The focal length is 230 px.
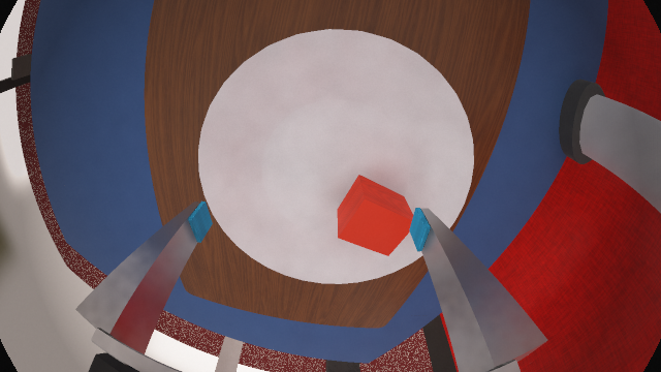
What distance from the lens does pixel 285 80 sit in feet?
0.398

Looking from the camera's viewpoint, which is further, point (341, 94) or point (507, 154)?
point (507, 154)

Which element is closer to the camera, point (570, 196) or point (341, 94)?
point (341, 94)

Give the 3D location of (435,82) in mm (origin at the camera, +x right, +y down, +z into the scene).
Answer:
(60, -60, 111)

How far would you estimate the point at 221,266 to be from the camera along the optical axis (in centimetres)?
21.9

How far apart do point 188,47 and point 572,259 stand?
0.647 m

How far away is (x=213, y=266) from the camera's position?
0.722ft

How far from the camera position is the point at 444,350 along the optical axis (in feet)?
4.348

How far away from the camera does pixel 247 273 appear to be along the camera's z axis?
0.728 ft

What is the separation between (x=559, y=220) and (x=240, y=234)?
58.8 cm

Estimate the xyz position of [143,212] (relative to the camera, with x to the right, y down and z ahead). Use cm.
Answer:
(-20.9, 2.9, 19.1)

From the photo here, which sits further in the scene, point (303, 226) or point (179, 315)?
point (179, 315)

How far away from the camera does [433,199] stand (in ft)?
0.522

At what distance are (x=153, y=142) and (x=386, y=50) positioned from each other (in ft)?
0.631

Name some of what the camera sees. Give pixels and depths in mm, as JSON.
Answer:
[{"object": "block", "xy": [374, 217], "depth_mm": 136}, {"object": "plate", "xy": [320, 144], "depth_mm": 150}]

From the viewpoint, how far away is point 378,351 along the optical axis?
33.8 centimetres

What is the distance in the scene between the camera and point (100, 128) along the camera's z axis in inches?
5.64

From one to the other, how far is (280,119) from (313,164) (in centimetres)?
3.9
